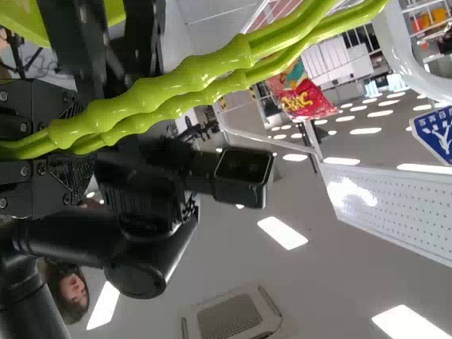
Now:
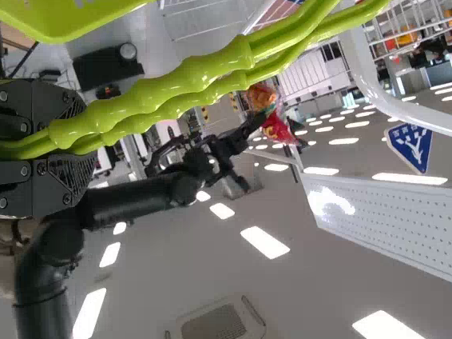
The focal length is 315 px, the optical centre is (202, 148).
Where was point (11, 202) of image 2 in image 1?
on the gripper
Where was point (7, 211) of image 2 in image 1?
on the gripper
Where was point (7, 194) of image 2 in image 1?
on the gripper
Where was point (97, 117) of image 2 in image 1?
moved
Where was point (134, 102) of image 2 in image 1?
moved
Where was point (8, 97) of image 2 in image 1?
on the gripper
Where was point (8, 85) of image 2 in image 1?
on the gripper
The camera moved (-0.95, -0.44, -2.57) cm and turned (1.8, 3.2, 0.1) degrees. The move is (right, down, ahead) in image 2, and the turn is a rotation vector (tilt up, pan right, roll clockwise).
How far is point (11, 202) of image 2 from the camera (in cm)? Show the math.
Same point in image 1: it moves with the camera, so can't triangulate
Depth by eye ≈ 14.0 cm
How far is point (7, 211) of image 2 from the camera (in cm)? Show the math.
Same point in image 1: it moves with the camera, so can't triangulate
Depth by eye ≈ 13.9 cm
